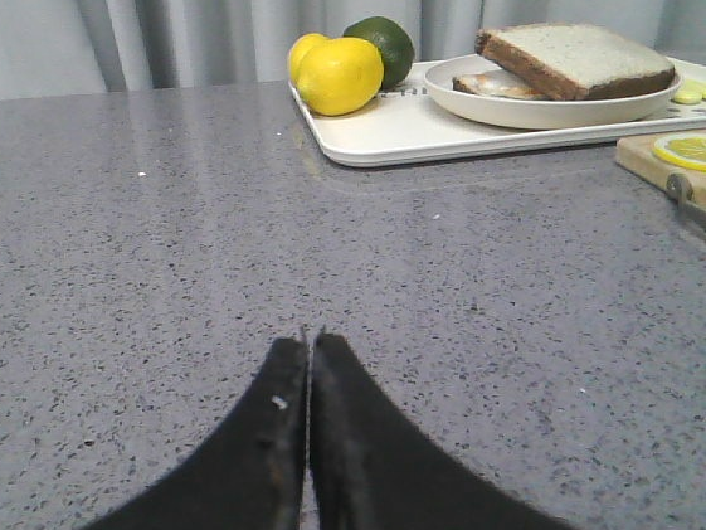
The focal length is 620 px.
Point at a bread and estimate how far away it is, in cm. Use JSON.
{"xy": [575, 62], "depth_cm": 46.9}
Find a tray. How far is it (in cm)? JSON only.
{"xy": [402, 127], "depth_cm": 49.6}
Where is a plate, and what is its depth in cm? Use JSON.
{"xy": [488, 110], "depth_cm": 46.0}
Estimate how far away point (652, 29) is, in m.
0.744
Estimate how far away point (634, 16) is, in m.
0.740
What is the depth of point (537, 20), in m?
0.751
